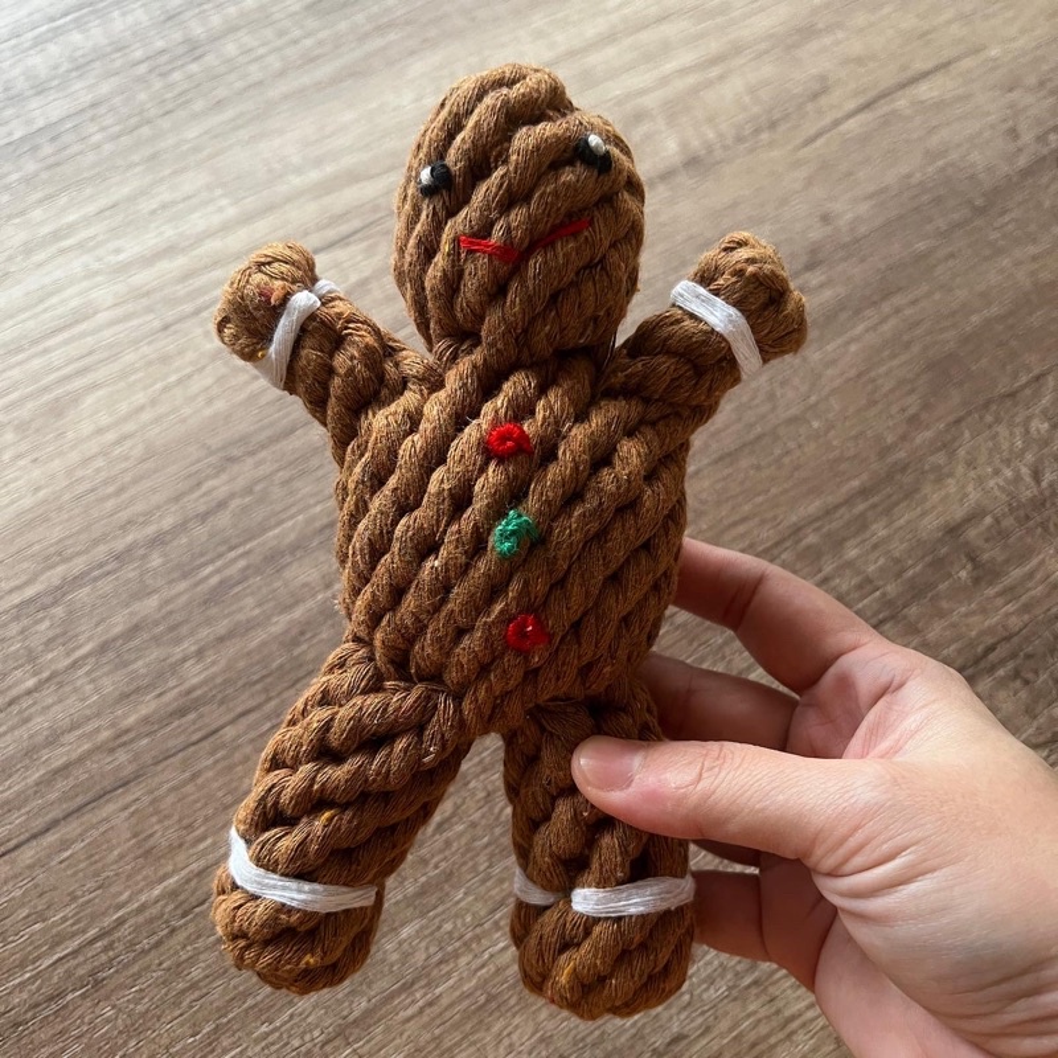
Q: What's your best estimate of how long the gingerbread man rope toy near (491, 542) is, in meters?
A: 0.180 meters
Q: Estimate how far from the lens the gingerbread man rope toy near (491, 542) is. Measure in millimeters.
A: 288 millimeters
